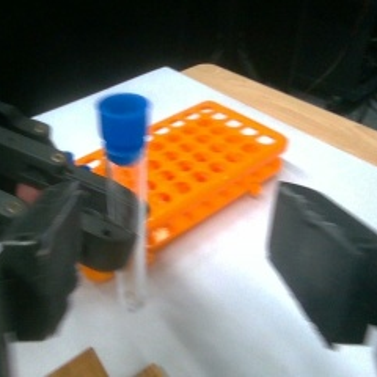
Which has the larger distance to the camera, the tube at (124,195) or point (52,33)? Point (52,33) is the more distant one.
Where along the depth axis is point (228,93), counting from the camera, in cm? Around 57.6 cm.
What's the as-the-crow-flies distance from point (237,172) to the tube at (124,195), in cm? That's roughly 21.6 cm.
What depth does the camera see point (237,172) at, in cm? Approximately 32.8 cm.
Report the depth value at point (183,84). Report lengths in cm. The camera is 57.3 cm from point (183,84).
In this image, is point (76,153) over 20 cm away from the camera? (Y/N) Y.
